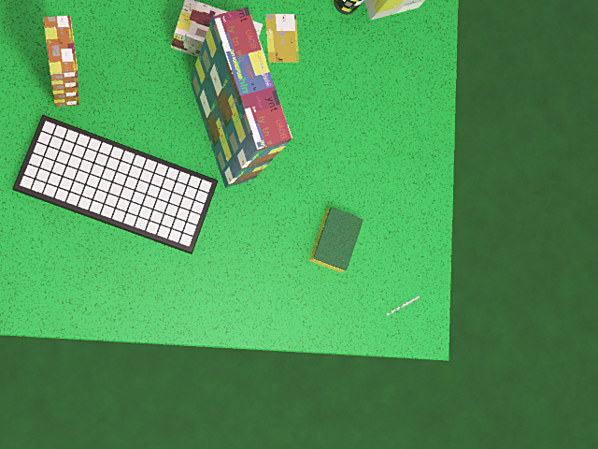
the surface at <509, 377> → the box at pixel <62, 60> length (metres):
1.49
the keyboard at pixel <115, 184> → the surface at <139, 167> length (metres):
0.05
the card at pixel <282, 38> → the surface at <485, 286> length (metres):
1.04
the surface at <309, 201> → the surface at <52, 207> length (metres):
0.42
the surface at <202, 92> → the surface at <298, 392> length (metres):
0.97
